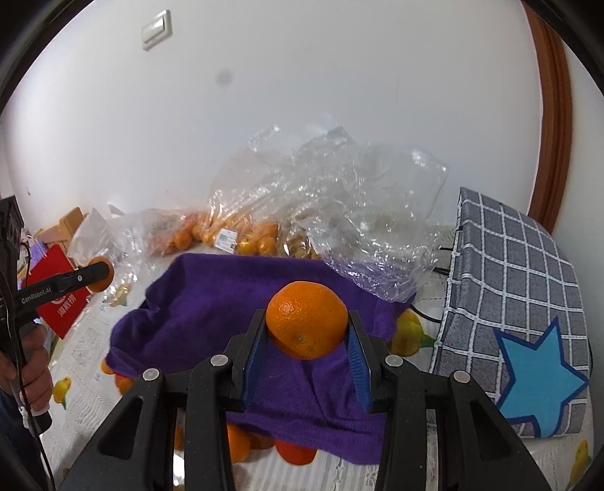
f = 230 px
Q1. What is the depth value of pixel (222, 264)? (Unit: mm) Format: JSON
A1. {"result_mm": 340}

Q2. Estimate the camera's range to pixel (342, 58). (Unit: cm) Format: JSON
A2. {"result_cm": 27.6}

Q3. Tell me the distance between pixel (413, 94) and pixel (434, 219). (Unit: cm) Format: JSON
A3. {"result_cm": 23.7}

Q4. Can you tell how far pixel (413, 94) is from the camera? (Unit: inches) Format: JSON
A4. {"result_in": 11.4}

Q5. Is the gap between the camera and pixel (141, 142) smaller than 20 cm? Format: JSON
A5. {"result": false}

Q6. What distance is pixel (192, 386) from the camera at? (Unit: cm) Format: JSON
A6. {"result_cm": 6.1}

